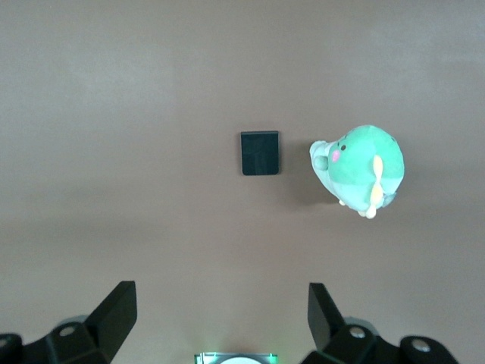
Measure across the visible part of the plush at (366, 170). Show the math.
Real size: about 11.2 cm
Edge pixels: (339, 139), (392, 200)
Apparent size = sqrt((392 - 339)^2 + (200 - 139)^2) = 81 px
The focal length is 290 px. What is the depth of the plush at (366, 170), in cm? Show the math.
Depth = focal length * real size / apparent size = 290 * 11.2 / 81 = 40.1 cm
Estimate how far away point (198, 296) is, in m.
0.66
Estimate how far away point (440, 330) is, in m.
0.65
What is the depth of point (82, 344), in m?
0.10
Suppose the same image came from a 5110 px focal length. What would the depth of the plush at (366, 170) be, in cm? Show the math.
Depth = focal length * real size / apparent size = 5110 * 11.2 / 81 = 706.6 cm
